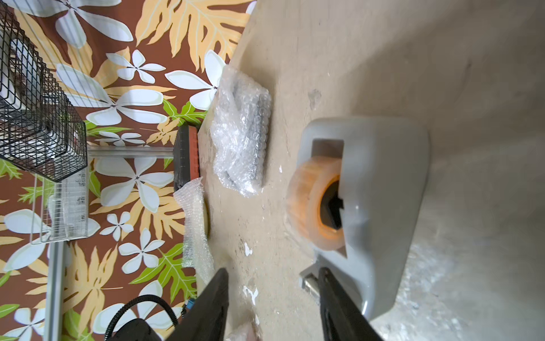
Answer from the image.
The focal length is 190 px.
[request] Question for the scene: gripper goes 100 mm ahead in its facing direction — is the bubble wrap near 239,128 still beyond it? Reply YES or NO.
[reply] YES
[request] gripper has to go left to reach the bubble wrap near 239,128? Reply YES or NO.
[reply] YES
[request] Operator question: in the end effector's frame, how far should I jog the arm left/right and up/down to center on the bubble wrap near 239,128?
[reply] left 40 mm / up 26 mm
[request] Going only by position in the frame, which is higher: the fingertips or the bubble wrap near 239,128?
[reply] the bubble wrap near 239,128
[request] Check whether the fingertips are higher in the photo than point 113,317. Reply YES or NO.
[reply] YES
